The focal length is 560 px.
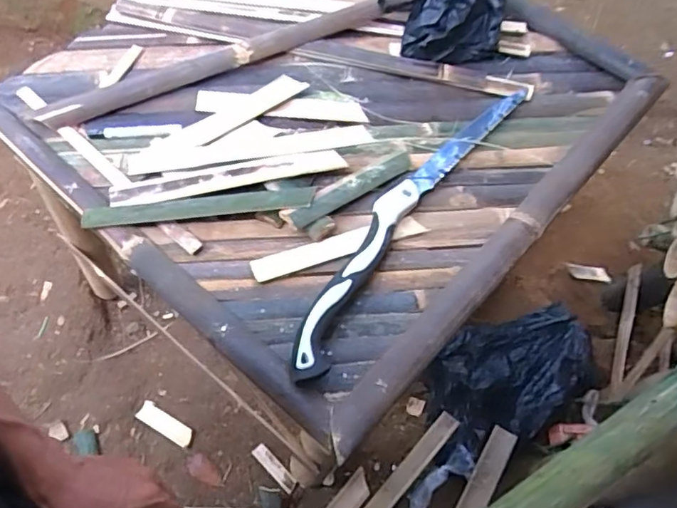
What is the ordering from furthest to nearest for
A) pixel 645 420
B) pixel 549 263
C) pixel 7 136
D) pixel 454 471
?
pixel 549 263, pixel 454 471, pixel 7 136, pixel 645 420

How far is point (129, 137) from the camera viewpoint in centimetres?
83.9

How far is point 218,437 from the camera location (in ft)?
4.11

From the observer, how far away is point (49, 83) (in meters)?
0.90

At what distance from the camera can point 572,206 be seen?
1.68 meters

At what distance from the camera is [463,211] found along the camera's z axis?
2.729 ft

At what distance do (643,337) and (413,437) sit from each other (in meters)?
0.64

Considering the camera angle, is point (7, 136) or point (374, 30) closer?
point (7, 136)

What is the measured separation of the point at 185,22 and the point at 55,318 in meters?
0.80

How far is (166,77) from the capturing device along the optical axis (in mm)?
885

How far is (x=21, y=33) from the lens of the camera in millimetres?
1969

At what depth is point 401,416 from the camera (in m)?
1.33

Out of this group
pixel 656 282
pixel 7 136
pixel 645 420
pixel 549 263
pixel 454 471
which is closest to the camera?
pixel 645 420

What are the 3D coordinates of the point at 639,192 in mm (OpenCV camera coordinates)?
(903, -185, 1779)

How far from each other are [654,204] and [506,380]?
0.85 meters

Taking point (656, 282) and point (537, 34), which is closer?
point (537, 34)

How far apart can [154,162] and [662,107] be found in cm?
181.4

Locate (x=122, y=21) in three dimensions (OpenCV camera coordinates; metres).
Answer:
(-0.384, -0.413, 0.964)

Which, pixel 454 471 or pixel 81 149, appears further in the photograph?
pixel 454 471

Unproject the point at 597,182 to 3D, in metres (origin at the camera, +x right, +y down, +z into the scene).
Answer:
(0.775, -0.215, 1.764)

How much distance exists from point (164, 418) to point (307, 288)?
711 mm

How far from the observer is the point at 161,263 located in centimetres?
73.4

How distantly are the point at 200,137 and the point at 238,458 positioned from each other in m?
0.75
